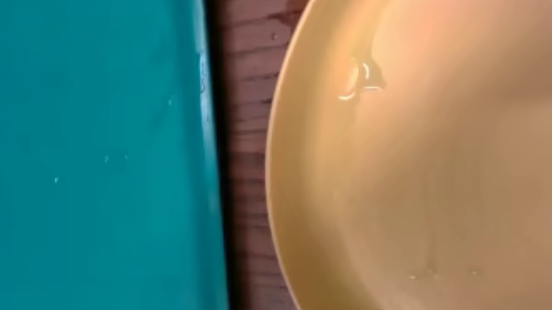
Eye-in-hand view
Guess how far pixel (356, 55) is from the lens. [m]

0.154 m

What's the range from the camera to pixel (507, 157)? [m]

0.160 m

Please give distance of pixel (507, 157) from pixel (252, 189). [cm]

7.8 cm

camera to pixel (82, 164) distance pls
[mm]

199 mm

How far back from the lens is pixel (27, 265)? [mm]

216 mm

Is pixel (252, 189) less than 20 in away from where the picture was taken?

yes

